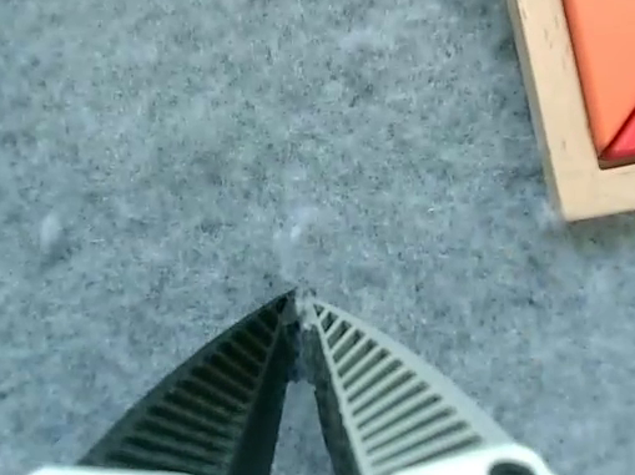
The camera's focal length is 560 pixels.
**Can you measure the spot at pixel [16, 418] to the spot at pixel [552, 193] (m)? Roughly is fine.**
I get 0.14 m.

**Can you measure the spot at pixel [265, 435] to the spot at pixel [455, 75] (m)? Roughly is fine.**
I get 0.09 m.

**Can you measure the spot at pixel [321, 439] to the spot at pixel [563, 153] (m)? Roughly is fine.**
I get 0.08 m.

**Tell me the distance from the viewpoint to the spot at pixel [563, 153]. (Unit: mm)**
120 mm.

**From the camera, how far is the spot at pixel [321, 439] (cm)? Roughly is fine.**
13 cm or so.

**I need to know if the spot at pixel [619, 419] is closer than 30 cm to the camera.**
yes

